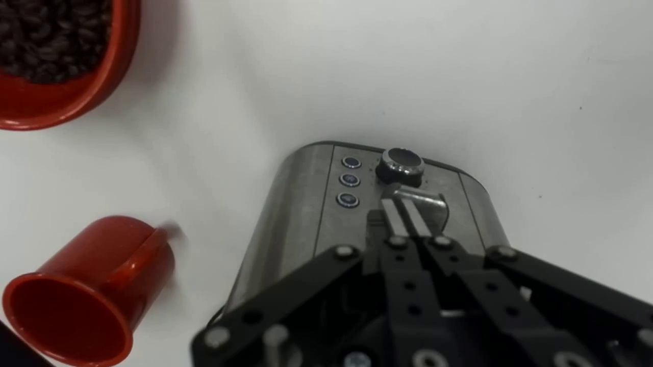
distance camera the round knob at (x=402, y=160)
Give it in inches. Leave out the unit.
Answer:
8.1
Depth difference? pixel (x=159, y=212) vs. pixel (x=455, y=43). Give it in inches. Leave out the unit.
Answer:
3.2
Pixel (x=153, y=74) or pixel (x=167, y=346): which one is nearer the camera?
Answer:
pixel (x=153, y=74)
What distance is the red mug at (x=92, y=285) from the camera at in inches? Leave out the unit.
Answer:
9.4
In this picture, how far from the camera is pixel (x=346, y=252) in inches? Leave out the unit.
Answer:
4.7
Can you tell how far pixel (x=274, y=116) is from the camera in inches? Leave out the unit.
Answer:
9.8
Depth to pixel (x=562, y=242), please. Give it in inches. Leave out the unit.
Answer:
10.7
